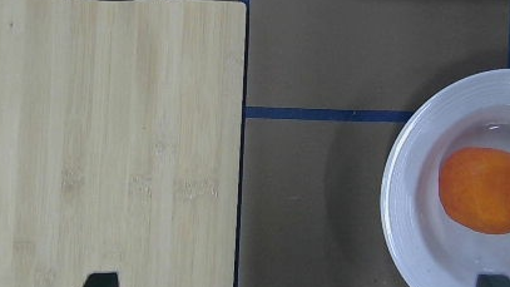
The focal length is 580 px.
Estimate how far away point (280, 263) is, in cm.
51.3
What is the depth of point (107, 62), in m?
0.497
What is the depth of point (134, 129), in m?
0.498
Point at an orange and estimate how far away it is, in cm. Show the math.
Location: (486, 184)
Endpoints: (488, 148), (488, 233)
Span in pixels = 233 - 148 = 85 px
Physical span ≈ 6.7 cm
Depth = focal length · physical span / span in pixels = 580 · 6.7 / 85 = 45.7 cm
